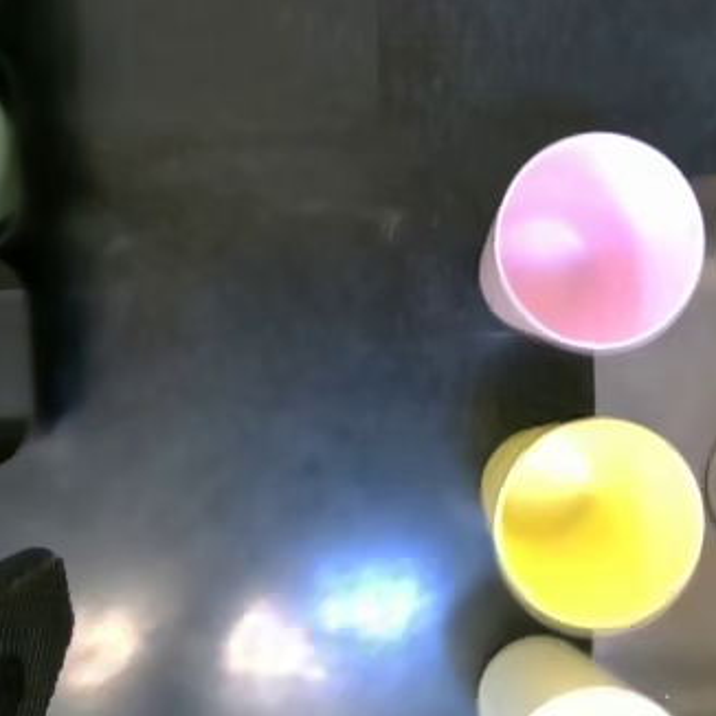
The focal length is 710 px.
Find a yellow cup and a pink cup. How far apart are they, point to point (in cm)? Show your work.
Yellow cup: pixel (591, 497), depth ≈ 31.4 cm
Pink cup: pixel (596, 240), depth ≈ 30.7 cm
Offset in the image plane ≈ 11.2 cm
Depth offset = 31.4 - 30.7 = 0.7 cm
Total distance = √(offset in the image plane² + depth offset²) = √(11.2² + 0.7²) = 11.2 cm
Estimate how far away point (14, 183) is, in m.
0.301
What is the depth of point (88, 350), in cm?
31.3
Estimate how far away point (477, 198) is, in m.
0.331
